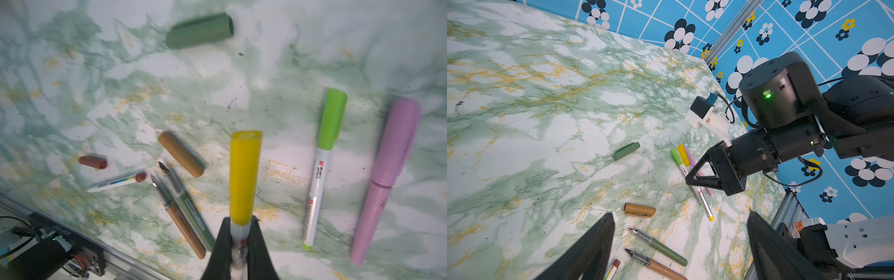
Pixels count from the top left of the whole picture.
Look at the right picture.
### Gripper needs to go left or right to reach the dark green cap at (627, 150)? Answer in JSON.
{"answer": "left"}

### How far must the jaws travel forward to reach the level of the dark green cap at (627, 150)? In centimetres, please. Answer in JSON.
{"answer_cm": 20.2}

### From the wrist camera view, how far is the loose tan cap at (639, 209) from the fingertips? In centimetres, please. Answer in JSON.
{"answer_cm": 20.7}

